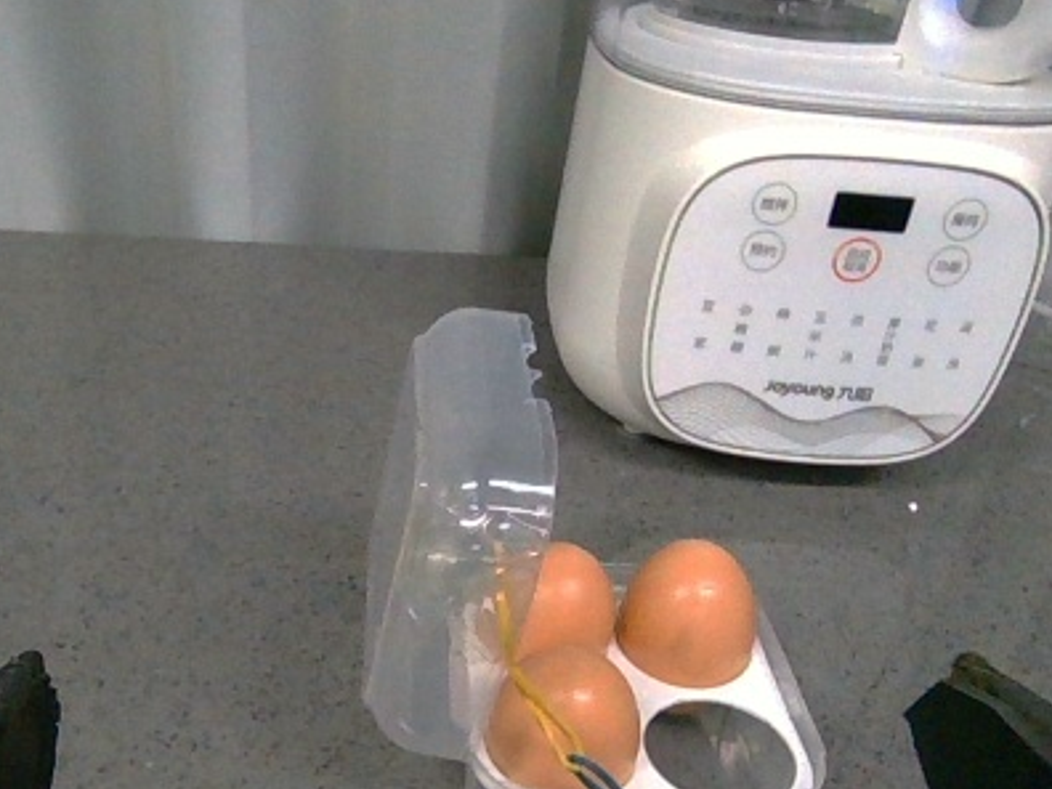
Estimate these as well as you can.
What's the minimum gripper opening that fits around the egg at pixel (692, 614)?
roughly 3.9 centimetres

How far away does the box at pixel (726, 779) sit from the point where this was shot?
That's 29.0 centimetres.

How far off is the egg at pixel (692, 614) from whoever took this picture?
That's 30.8 centimetres.

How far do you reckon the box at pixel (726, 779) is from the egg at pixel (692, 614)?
Around 4.7 centimetres, point to point.

